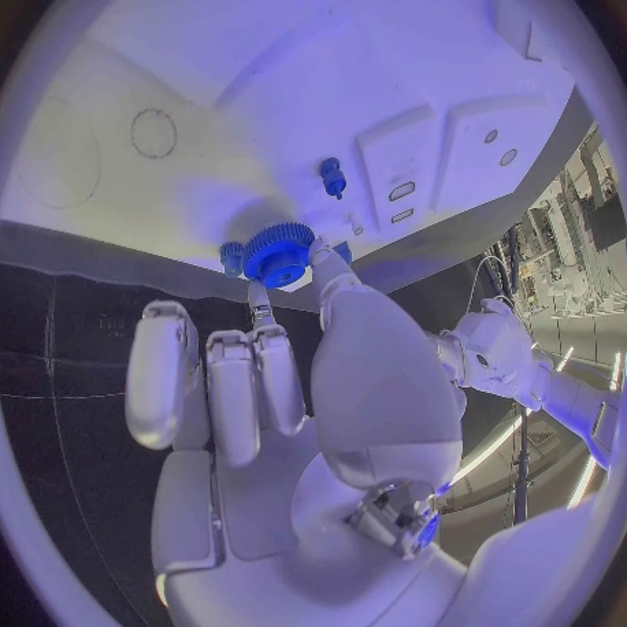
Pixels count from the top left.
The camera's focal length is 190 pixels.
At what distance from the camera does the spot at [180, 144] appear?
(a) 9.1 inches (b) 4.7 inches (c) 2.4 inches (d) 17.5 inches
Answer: c
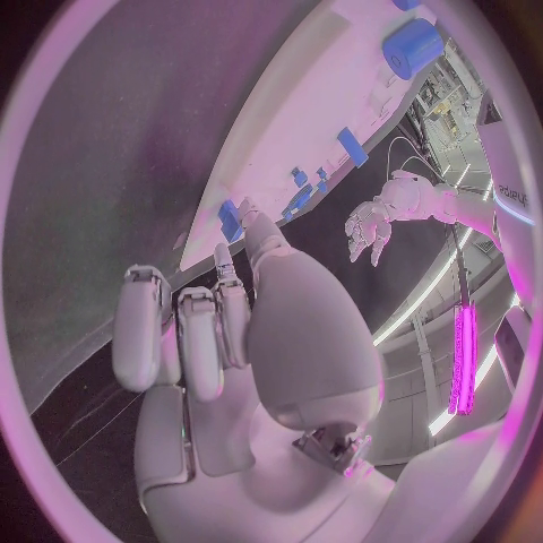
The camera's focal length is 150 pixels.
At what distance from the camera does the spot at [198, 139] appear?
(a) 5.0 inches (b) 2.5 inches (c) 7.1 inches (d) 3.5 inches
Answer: b
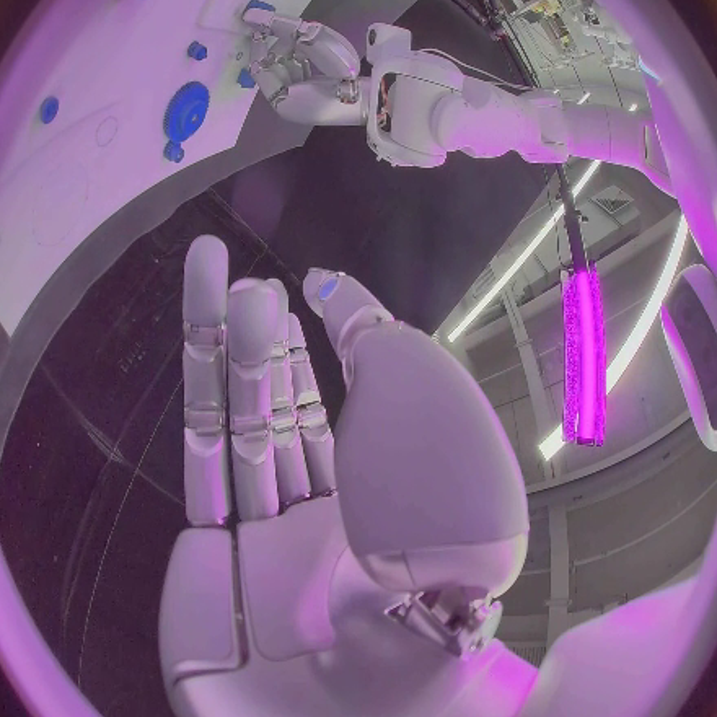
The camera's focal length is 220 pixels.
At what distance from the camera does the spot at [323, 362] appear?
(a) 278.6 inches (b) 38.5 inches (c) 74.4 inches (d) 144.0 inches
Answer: b
